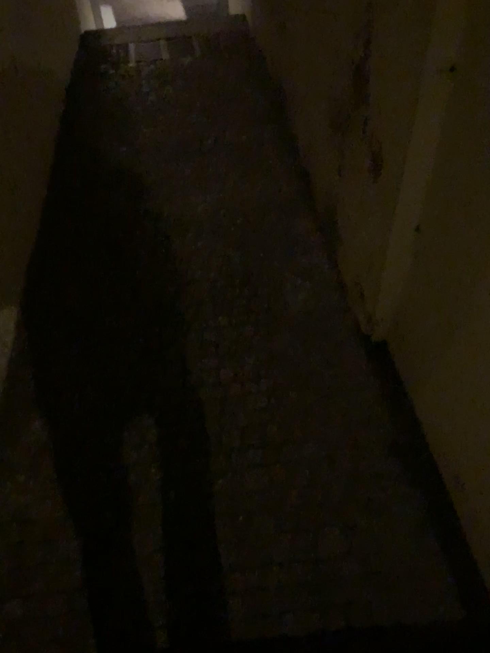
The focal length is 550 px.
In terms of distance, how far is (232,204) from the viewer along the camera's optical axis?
2.56 m

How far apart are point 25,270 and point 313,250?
1.20m

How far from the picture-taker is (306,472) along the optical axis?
1610mm

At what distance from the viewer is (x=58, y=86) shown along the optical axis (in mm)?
3143

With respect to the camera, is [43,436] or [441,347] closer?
[441,347]

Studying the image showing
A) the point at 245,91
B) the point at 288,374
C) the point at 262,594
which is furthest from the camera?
the point at 245,91

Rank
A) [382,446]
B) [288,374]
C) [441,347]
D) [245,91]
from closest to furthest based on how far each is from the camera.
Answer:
[441,347], [382,446], [288,374], [245,91]

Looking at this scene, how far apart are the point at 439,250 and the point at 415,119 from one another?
338 millimetres

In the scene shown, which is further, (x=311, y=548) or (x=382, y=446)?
(x=382, y=446)

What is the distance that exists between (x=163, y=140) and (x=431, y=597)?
2544 mm

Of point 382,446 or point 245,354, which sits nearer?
point 382,446

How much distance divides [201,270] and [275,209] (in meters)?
0.51

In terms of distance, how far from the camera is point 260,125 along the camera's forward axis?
3082 millimetres

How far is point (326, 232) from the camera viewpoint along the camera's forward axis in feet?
7.69

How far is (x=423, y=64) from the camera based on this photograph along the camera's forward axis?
1.22m

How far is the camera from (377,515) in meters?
1.51

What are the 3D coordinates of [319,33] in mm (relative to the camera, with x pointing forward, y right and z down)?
(2059, 283, -1082)

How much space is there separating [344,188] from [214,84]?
6.30 feet

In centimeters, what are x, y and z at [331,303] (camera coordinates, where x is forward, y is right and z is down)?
(209, 34, -6)

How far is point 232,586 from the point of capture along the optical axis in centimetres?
141

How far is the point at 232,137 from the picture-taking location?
3.00 meters

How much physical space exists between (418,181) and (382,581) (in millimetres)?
1034

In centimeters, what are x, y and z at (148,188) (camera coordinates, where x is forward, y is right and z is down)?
(270, -47, -65)
